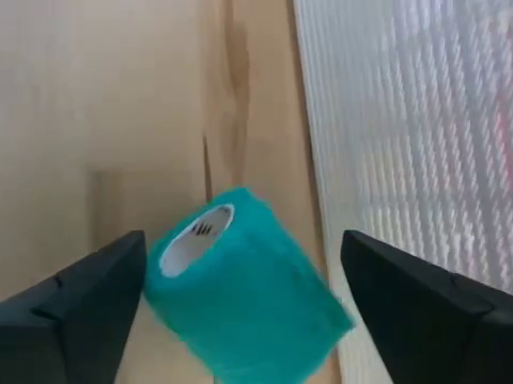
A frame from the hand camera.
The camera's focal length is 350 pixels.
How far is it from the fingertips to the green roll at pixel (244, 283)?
2.4 centimetres.

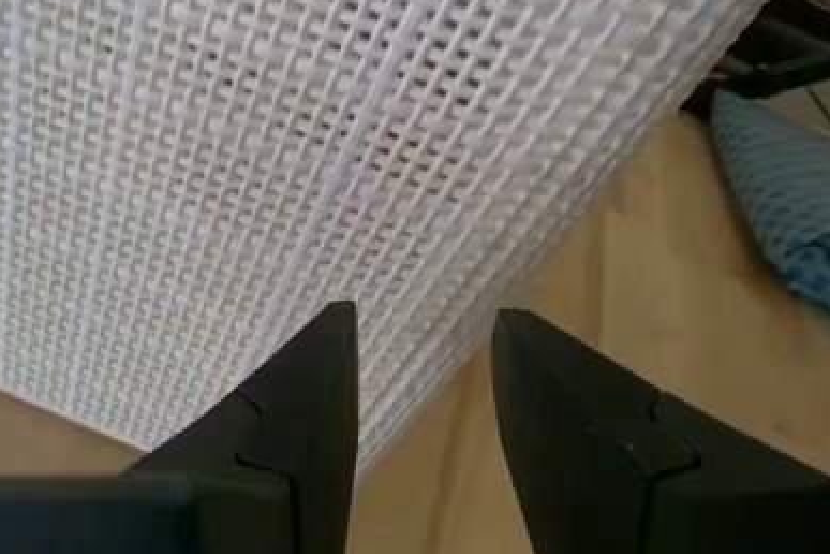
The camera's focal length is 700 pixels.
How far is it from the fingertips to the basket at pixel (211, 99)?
5.7 centimetres.

